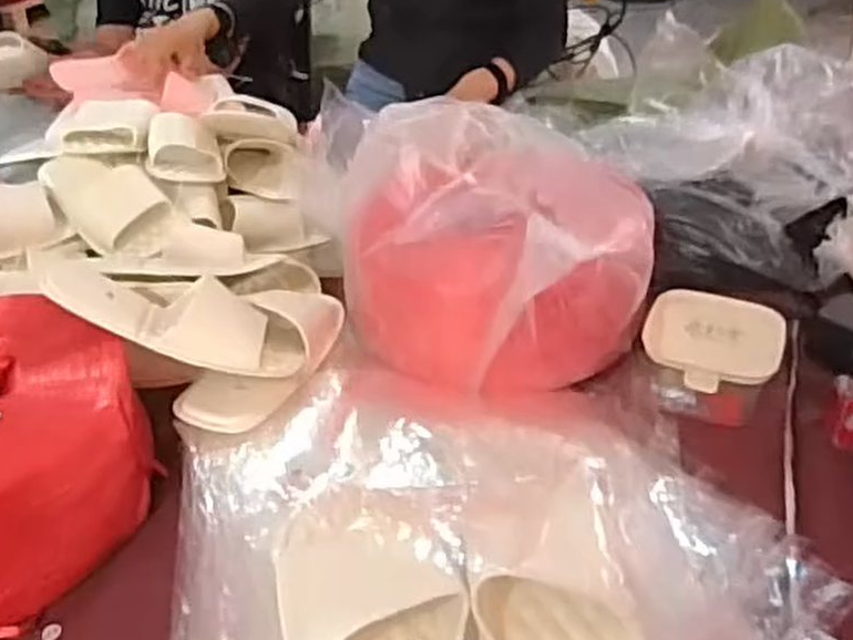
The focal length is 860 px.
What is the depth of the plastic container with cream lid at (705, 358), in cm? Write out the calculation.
Edges: (640, 342), (787, 342)
Real size: about 13.0 cm
Size in the image = 787 - 640 = 147 px
Depth = focal length * real size / size in the image = 860 * 13.0 / 147 = 76.1 cm
